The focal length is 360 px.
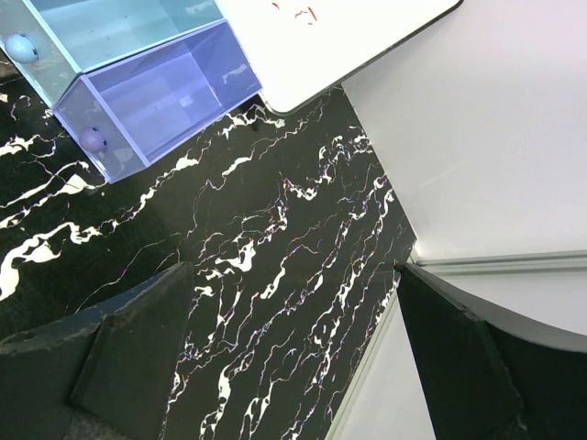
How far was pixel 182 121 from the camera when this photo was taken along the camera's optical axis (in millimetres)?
378

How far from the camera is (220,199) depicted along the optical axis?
0.406m

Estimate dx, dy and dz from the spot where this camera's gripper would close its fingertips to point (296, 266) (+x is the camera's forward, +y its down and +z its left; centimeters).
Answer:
(32.8, 3.7, -0.1)

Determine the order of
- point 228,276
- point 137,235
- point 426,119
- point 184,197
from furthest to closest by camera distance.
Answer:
point 426,119 → point 228,276 → point 184,197 → point 137,235

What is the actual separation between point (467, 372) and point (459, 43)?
522 mm

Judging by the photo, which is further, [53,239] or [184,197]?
[184,197]

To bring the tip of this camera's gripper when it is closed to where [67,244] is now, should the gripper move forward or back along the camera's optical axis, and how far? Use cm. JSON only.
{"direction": "forward", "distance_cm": 14.4}

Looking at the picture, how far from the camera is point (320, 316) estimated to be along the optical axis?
0.497 metres

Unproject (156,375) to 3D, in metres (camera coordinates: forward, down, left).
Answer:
(0.111, 0.047, 0.044)

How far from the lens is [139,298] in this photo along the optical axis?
10.4 cm

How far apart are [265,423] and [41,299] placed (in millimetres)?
269

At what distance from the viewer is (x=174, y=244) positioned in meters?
0.360

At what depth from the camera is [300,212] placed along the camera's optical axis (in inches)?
19.52

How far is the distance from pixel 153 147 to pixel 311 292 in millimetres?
272

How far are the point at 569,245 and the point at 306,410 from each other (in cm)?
49.3

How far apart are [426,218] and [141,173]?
1.749 ft

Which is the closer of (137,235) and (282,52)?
(137,235)

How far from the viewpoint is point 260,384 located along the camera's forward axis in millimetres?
410

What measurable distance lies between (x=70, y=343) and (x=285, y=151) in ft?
1.442

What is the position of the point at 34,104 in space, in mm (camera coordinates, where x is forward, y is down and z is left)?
(289, -97, 214)

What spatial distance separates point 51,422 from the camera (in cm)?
6.7

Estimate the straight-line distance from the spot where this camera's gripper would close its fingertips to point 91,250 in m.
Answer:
0.234

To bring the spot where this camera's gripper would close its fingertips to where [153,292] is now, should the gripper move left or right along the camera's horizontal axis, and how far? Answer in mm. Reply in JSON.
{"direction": "left", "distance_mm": 42}

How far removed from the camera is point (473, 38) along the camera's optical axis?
476 mm

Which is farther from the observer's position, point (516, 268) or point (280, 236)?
point (516, 268)

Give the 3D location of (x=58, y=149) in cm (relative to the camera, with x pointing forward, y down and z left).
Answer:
(29.7, -6.2, 20.0)

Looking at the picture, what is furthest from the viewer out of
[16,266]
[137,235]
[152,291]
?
[137,235]
